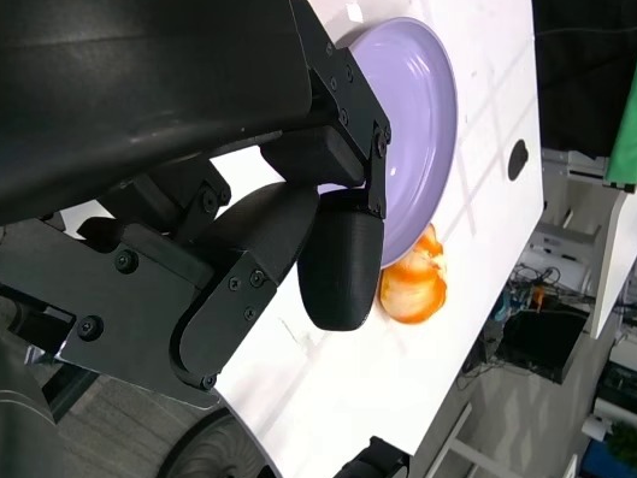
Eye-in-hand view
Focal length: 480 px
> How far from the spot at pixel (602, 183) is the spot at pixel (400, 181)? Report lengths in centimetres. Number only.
76.1
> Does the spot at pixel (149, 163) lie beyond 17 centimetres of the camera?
no
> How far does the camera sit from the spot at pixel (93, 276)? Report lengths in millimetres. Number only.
78
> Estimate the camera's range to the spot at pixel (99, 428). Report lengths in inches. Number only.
42.2
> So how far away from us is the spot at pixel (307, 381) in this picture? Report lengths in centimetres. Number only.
42.8
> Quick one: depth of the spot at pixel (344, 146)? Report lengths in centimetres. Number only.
13.0
